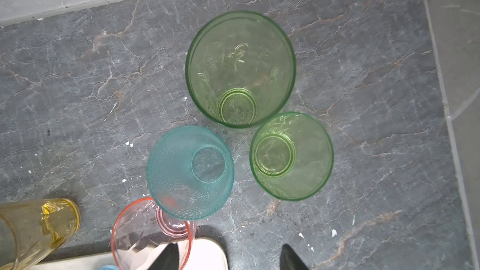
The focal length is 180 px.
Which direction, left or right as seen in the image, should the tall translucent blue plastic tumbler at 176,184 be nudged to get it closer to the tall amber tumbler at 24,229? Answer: left
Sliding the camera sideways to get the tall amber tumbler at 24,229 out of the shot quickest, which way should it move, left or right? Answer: right
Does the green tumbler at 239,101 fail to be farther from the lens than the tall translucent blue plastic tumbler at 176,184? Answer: no
